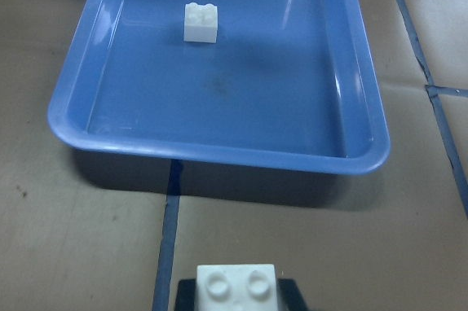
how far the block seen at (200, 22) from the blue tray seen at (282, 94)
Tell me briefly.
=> ~11 cm
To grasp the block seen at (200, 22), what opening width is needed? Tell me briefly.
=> About 3 cm.
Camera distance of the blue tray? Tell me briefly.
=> The depth is 35 cm.
